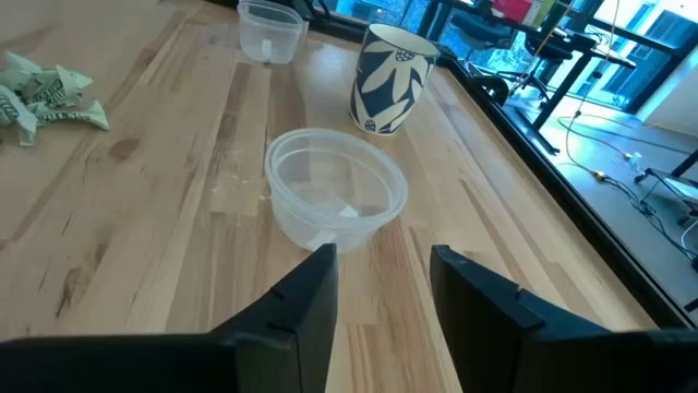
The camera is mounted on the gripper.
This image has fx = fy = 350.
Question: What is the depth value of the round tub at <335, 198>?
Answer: 31.7 cm

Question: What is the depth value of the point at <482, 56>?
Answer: 321.5 cm

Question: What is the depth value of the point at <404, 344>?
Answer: 22.9 cm

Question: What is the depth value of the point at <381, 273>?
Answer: 26.8 cm

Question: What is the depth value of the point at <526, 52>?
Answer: 319.5 cm

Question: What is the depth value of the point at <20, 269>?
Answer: 18.9 cm

